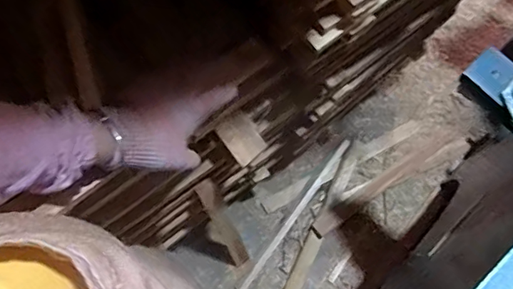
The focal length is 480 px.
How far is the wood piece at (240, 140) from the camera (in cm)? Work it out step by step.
Endpoints: (225, 119), (254, 158)
Physical size ≈ 7.5 cm
Apparent size = sqrt((254 - 225)^2 + (158 - 119)^2) = 49 px
Distance from the camera = focal length * physical size / apparent size = 480 * 7.5 / 49 = 73.5 cm
